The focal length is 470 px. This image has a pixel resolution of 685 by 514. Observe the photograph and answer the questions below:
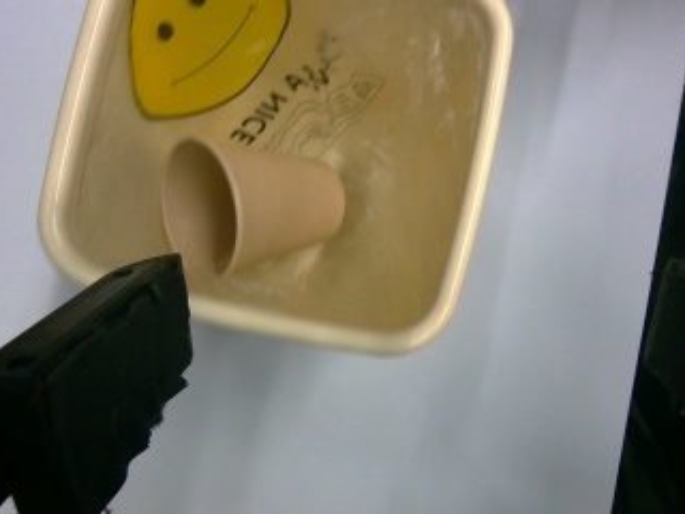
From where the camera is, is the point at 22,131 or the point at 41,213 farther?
the point at 22,131

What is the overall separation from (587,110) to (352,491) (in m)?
0.318

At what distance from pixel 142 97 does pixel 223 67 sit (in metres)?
0.044

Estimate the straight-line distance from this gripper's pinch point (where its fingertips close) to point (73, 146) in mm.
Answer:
142

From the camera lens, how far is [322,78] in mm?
240

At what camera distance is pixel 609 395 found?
315mm

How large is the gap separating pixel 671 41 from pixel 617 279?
0.610 feet

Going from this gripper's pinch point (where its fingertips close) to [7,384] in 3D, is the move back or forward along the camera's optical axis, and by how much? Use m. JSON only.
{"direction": "back", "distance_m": 0.054}

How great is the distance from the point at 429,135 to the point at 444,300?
8.1cm

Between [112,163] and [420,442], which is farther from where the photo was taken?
[420,442]

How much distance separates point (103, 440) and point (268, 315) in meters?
0.106

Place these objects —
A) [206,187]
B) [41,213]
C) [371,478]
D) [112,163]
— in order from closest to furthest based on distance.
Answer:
[41,213] < [112,163] < [206,187] < [371,478]

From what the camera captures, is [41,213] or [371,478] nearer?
[41,213]

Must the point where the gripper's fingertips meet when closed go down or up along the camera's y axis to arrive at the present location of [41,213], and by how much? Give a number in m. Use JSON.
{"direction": "up", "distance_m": 0.023}

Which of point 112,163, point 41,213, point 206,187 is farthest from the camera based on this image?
point 206,187

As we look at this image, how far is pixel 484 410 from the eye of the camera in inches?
12.41

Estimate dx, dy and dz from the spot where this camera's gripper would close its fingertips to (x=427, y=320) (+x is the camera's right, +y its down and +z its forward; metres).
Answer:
(0.015, 0.017, 0.063)

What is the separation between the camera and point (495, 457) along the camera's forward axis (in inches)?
12.33

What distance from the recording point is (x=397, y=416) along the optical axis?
0.315 metres

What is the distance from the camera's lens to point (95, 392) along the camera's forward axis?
6.8cm

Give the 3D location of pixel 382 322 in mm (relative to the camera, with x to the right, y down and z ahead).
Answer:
(16, 26, 182)

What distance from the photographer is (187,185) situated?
226 millimetres

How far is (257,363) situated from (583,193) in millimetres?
259

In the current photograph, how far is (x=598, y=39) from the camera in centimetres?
33.2

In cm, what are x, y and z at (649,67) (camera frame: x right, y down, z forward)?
(23.0, -14.2, 33.0)

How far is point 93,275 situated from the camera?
0.576ft

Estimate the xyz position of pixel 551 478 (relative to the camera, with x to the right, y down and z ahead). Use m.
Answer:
(0.145, 0.154, 0.312)
